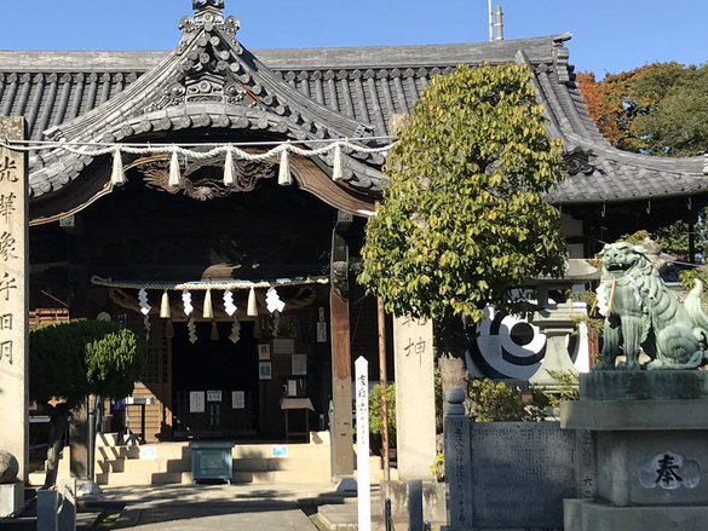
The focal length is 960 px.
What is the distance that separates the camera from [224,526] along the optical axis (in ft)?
45.0

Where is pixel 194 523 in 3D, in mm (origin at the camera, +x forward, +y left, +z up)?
(14046, 2369, -3835)

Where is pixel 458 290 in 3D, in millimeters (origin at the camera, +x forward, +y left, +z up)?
(11910, -1225, -310)

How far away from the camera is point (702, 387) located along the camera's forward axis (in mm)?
9396

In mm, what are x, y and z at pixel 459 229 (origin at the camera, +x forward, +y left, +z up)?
(11740, -1220, 428)

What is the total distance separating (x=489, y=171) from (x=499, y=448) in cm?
351

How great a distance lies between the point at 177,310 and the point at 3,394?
648 cm

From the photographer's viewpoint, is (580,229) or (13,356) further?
(580,229)

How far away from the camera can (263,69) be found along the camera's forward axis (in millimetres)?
19432

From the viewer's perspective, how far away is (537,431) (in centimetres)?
1086

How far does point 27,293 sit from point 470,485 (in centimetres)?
652

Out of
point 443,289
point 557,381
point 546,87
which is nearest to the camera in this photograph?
point 443,289

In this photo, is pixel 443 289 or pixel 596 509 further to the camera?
pixel 443 289

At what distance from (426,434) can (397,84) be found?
13.9 metres

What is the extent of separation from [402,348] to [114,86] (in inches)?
537

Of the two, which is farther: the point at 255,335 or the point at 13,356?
the point at 255,335

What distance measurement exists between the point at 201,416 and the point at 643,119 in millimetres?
18642

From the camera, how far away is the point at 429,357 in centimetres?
1431

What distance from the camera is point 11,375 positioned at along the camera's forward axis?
12.5 meters

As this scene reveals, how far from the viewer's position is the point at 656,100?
37.8m

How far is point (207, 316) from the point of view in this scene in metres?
18.7

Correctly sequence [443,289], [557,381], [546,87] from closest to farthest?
[443,289], [557,381], [546,87]

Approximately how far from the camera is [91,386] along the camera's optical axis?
1376 centimetres
